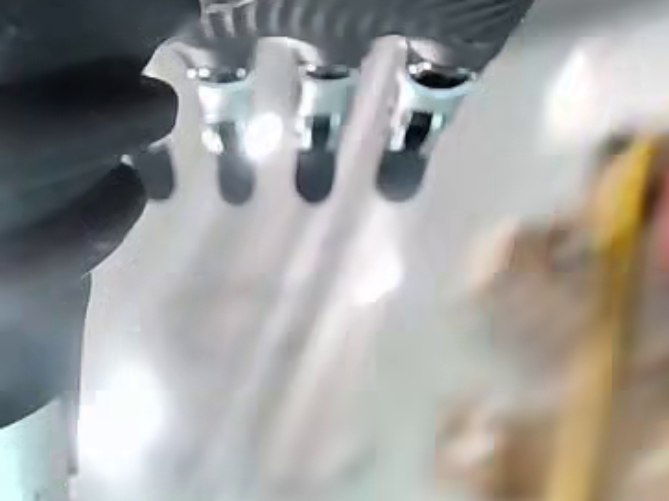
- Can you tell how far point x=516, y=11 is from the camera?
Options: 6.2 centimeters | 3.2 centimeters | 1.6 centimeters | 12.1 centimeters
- 12.1 centimeters
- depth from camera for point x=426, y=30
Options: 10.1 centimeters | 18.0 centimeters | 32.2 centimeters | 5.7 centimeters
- 10.1 centimeters
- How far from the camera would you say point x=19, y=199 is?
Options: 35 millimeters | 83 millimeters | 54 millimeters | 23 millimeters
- 54 millimeters
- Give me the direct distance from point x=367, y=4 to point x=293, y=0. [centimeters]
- 1.2 centimeters
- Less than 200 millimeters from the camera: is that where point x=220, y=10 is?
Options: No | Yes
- Yes
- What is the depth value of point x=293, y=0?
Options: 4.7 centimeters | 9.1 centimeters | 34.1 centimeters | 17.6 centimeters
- 9.1 centimeters
